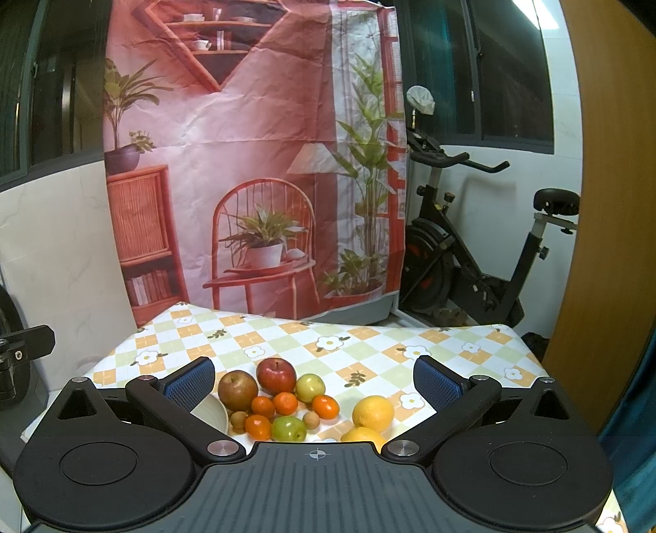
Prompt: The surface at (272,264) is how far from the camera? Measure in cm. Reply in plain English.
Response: Measured from the camera, the surface at (272,264) is 122.8 cm away.

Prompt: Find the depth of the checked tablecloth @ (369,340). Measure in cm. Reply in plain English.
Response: The camera sees the checked tablecloth @ (369,340) at a depth of 67.0 cm.

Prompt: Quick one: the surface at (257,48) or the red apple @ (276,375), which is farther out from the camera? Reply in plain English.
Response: Between the surface at (257,48) and the red apple @ (276,375), the one that lies farther from the camera is the surface at (257,48).

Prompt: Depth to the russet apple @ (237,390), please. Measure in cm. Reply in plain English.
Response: From the viewpoint of this photo, the russet apple @ (237,390) is 45.2 cm away.

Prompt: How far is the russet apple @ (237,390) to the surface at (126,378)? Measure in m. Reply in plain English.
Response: distance from the russet apple @ (237,390) to the surface at (126,378) is roughly 0.283 m

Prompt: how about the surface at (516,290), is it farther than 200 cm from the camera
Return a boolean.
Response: False

